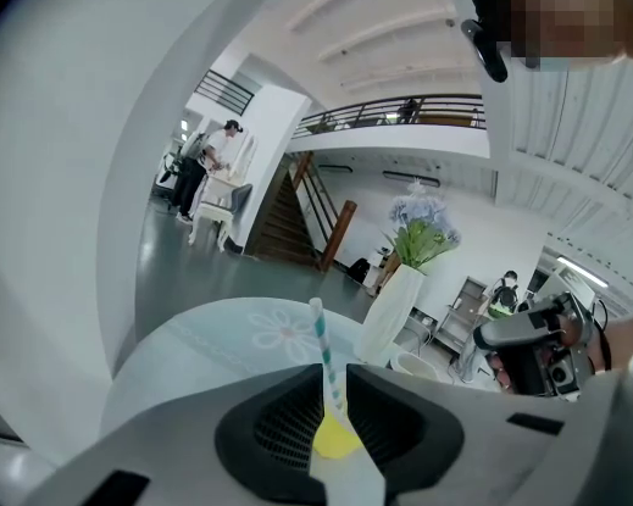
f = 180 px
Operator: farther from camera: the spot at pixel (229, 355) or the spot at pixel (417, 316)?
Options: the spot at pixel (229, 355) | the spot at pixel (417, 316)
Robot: the spot at pixel (417, 316)
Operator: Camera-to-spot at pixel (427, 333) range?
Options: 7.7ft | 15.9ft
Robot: 7.7ft
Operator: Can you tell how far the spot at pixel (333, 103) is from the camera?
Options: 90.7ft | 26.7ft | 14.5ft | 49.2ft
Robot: 14.5ft
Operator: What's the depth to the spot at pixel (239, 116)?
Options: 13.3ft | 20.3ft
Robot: 13.3ft
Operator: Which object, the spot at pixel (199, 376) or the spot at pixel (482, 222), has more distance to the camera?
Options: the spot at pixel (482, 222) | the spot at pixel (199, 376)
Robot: the spot at pixel (482, 222)
